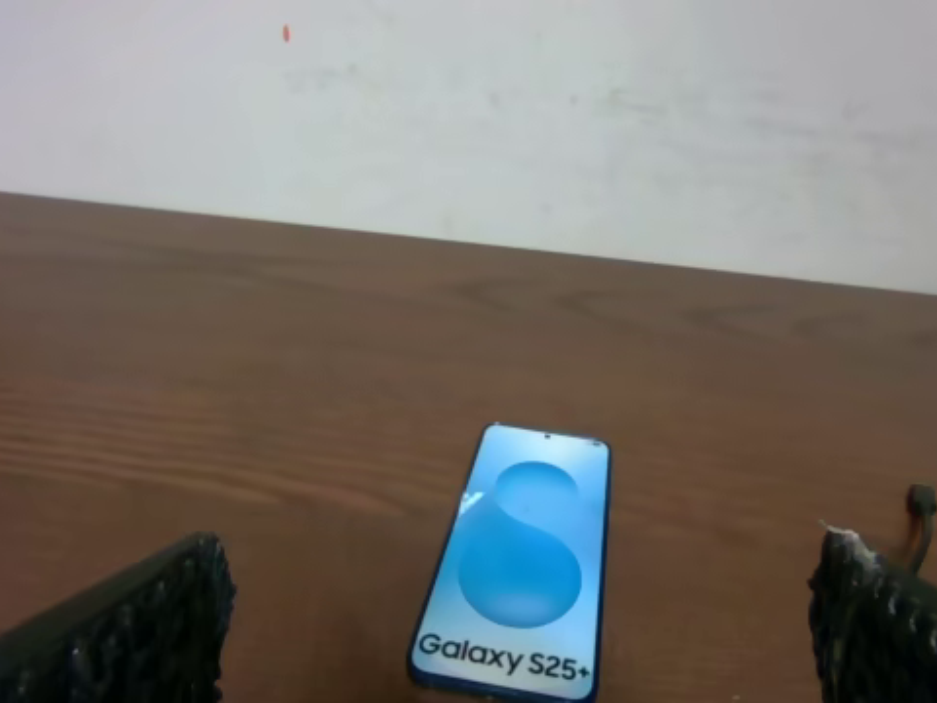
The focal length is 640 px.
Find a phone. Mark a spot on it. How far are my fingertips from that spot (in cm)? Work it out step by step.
Where the fingertips would meet: pixel (527, 577), depth ≈ 9.5 cm
Phone: pixel (510, 637), depth ≈ 25.4 cm
Ahead = object depth − fingertip depth = 25.4 − 9.5 = 15.9 cm
Right of the fingertips ≈ -0.8 cm
Down from the fingertips ≈ 8.1 cm
Total distance = √(ahead² + right² + down²) = √(15.9² + (-0.8)² + 8.1²) = 17.9 cm
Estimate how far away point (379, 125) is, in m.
0.554
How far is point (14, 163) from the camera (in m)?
0.572
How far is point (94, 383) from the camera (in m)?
0.371
